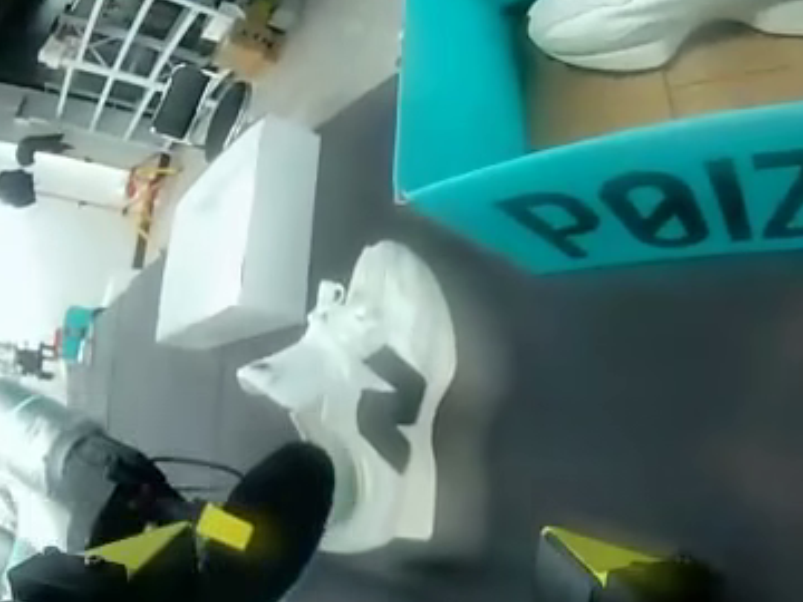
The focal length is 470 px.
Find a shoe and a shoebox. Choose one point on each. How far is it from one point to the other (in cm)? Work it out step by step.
Shoe: at (378, 382), depth ≈ 39.2 cm
Shoebox: at (746, 192), depth ≈ 16.5 cm
Gap in the image plane ≈ 20.4 cm
Depth gap = 39.2 - 16.5 = 22.7 cm
Straight-line distance = √(gap in the image plane² + depth gap²) = √(20.4² + 22.7²) = 30.5 cm
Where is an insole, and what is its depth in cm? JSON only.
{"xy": [233, 571], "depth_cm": 31.7}
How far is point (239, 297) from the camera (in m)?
0.553
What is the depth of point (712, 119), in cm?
12.8
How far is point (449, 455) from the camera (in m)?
0.412
